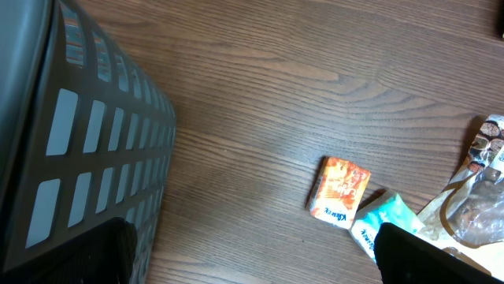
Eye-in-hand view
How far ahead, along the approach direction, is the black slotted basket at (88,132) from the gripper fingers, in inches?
1.6 inches
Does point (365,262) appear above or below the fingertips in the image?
below
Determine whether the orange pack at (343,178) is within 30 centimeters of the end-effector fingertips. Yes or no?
yes
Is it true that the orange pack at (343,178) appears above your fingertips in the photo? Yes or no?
yes
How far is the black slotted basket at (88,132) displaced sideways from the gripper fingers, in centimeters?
7.8 centimeters left
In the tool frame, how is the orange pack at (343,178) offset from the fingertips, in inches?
4.3 inches right; 4.0 inches down; 7.3 inches forward
